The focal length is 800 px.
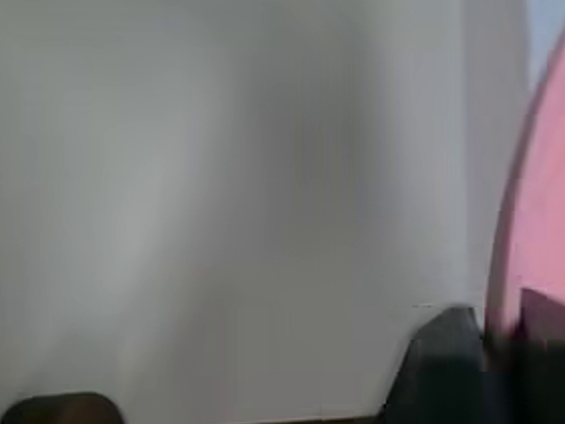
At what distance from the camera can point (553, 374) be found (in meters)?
0.071

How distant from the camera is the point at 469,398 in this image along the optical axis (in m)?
0.069

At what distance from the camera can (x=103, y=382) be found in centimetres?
22.5

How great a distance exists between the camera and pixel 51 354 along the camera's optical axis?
21.3 cm

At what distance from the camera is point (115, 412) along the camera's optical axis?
0.205 m

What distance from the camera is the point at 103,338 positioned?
0.747 ft

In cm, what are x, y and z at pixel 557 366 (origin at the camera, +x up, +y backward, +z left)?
(-1.5, -7.2, -2.6)

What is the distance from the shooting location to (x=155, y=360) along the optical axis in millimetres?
241

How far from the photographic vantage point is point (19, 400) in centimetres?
20.3

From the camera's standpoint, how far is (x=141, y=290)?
24.3 centimetres

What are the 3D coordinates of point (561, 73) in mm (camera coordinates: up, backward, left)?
(18, -99, -35)

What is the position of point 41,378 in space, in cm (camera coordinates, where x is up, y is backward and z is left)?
(-4.3, -21.0, 6.0)
